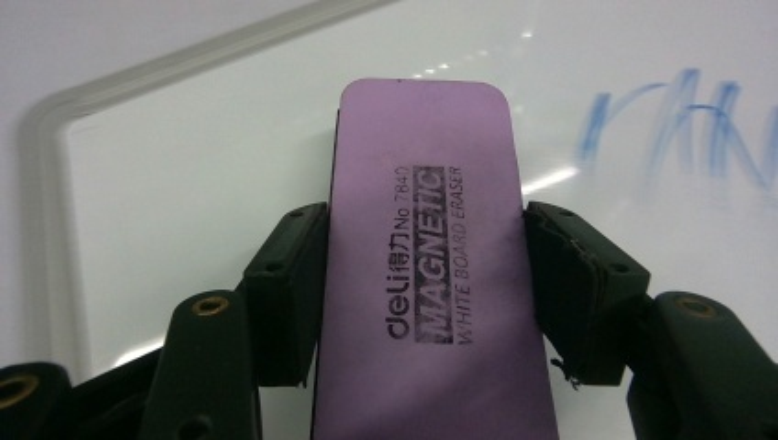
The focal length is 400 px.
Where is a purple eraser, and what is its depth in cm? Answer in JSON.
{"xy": [433, 373], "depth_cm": 7.7}
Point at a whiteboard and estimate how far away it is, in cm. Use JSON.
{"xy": [182, 145], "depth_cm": 15.5}
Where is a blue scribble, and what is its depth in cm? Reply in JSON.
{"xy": [679, 107], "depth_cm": 14.9}
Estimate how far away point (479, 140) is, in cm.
10.0
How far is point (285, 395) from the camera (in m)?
0.107
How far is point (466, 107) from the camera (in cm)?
10.5
